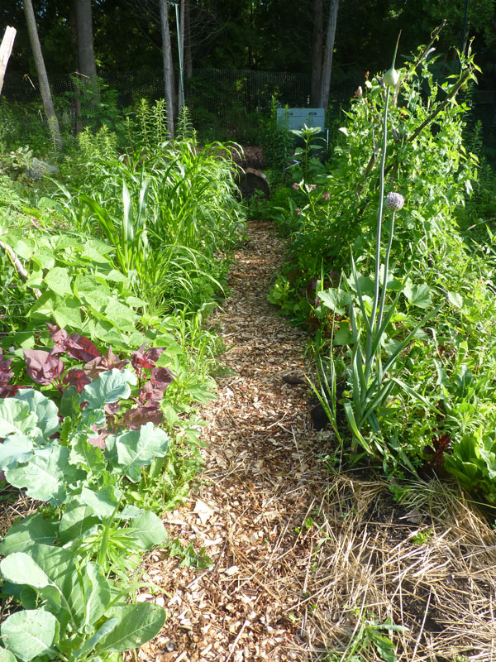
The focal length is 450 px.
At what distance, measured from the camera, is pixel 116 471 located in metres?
1.14

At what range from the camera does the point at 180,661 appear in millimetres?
1174

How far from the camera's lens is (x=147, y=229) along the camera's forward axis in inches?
105

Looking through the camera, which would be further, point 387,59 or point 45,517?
point 387,59

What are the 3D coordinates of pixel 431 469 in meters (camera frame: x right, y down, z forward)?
(0.67, 0.51, 1.66)

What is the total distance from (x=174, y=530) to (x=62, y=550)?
56cm

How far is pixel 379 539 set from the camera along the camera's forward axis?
150 cm

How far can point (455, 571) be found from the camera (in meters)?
1.40

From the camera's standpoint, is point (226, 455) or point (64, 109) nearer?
point (226, 455)

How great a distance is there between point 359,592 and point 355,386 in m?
0.64

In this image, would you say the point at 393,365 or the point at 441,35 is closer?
the point at 393,365

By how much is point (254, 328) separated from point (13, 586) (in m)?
1.91

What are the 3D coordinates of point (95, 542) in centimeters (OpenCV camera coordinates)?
(-38, 53, 113)

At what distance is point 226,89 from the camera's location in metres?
13.1

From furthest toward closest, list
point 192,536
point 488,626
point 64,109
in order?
point 64,109, point 192,536, point 488,626

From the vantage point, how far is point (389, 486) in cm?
160

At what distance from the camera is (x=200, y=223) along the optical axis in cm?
329

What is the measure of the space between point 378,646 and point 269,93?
14233 millimetres

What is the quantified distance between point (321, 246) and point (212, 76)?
40.0 ft

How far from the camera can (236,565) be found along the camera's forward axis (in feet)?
4.70

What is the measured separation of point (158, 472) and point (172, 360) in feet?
1.30

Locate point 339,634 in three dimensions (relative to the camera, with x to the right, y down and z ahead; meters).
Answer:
(0.25, 0.83, 1.25)

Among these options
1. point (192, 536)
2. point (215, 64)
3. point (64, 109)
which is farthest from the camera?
point (215, 64)
